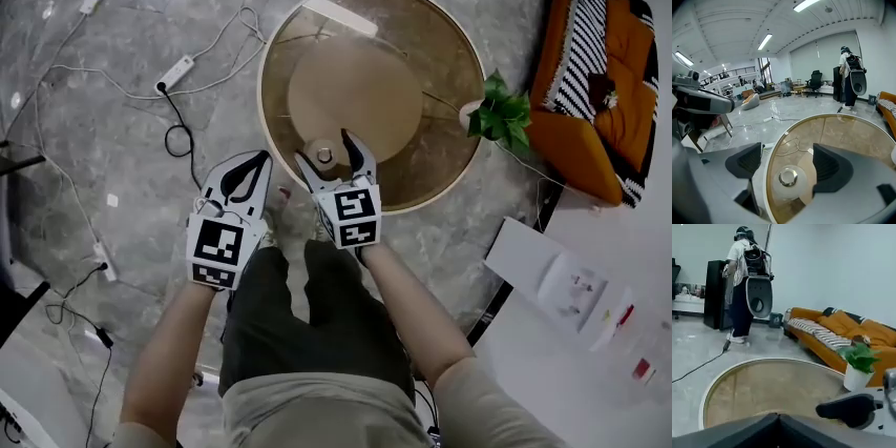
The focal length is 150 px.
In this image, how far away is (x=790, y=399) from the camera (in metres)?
0.682

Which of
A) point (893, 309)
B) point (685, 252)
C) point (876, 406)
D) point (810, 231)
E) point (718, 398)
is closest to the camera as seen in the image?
point (876, 406)

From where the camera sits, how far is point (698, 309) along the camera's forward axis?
9.222 feet

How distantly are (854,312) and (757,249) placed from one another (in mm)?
1602

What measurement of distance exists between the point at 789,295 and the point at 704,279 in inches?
72.86

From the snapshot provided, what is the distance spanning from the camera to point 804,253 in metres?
3.072

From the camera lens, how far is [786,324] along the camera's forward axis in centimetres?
267.3

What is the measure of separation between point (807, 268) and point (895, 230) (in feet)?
6.396

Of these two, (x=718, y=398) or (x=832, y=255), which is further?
(x=832, y=255)

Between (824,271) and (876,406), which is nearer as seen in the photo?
(876,406)

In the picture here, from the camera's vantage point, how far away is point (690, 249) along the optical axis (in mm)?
2547

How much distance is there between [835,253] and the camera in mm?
2621

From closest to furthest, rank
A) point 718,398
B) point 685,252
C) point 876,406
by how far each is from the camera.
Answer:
point 876,406
point 718,398
point 685,252

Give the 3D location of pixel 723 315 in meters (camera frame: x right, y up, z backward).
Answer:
(-0.970, 0.329, -2.336)

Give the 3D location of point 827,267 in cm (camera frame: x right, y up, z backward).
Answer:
(86.7, 136.6, -285.1)

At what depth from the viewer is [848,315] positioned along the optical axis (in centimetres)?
213.7

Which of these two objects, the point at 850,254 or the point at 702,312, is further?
the point at 702,312

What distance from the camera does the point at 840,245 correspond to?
2479 millimetres

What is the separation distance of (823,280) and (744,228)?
6.033 feet

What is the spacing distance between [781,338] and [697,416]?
6.470 feet

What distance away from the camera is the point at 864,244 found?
6.475 ft

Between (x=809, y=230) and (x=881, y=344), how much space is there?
2.871 meters

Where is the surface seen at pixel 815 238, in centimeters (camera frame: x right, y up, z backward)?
(70.2, 216.0, -302.5)
